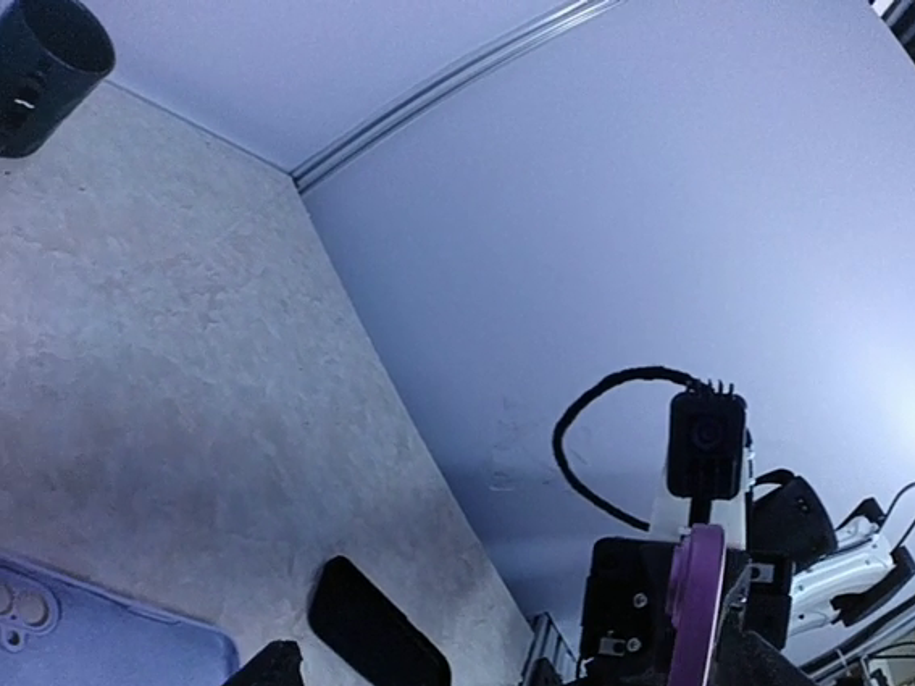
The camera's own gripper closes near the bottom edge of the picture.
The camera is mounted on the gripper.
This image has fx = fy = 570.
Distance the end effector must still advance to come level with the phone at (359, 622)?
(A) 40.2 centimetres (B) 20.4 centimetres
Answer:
(B) 20.4 centimetres
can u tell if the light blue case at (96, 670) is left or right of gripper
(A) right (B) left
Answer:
(B) left
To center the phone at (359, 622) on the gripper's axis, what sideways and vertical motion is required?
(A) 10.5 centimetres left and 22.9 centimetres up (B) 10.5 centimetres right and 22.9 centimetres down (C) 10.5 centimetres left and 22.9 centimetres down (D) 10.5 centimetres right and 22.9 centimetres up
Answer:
(C) 10.5 centimetres left and 22.9 centimetres down
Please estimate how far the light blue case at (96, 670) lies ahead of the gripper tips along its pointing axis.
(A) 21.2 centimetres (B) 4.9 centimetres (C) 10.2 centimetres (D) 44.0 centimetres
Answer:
(B) 4.9 centimetres
